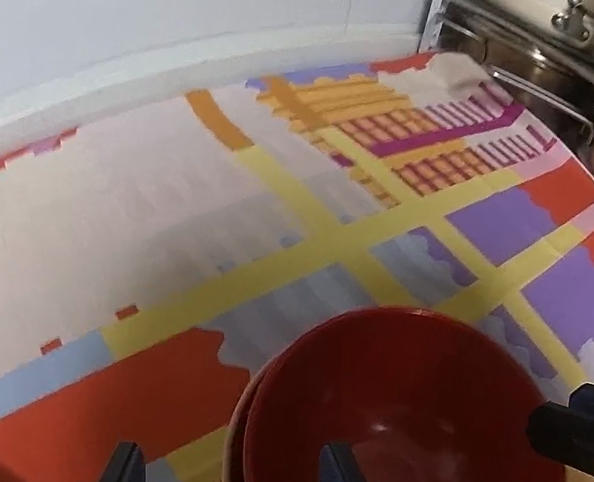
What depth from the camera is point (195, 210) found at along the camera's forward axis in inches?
12.06

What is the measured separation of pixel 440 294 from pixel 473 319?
0.091 ft

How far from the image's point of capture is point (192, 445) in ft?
0.631

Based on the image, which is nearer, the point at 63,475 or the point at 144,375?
the point at 63,475

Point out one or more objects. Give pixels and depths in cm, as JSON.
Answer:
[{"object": "red bowl", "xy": [405, 448], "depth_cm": 17.4}, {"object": "white wall", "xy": [92, 6], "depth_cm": 30.8}]

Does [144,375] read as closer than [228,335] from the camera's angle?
Yes

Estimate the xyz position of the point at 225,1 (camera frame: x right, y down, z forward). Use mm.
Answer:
(-58, -235, 385)

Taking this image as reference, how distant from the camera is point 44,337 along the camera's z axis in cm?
22.0

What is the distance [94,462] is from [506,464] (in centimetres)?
18.7

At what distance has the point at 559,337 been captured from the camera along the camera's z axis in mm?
280

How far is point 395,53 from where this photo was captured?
1.807ft

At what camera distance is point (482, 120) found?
19.63 inches

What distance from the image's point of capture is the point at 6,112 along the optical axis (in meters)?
0.308

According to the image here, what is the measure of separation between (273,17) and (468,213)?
0.275 metres

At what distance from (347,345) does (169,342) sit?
11.0 centimetres

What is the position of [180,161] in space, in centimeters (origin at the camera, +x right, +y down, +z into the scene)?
(-8.9, -6.5, 34.4)

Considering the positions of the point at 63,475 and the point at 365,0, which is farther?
the point at 365,0

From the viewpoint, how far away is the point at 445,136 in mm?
445
